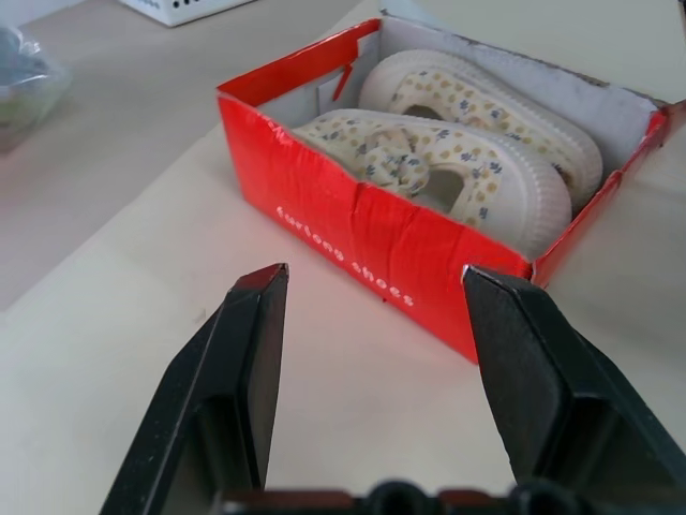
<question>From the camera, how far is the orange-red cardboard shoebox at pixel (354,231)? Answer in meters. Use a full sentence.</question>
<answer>Measured from the camera, the orange-red cardboard shoebox at pixel (354,231) is 0.20 meters away.</answer>
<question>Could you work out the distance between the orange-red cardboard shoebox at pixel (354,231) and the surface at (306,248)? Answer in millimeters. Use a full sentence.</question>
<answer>The orange-red cardboard shoebox at pixel (354,231) and the surface at (306,248) sit about 47 millimeters from each other.</answer>
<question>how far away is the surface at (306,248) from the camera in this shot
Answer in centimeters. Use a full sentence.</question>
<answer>Looking through the camera, the surface at (306,248) is about 23 centimeters away.</answer>
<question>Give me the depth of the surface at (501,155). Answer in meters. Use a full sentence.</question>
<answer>The surface at (501,155) has a depth from the camera of 0.20 meters.</answer>
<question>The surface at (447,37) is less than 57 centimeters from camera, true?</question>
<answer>Yes</answer>
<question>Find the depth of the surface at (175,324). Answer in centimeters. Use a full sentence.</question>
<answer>The surface at (175,324) is at a depth of 21 centimeters.</answer>
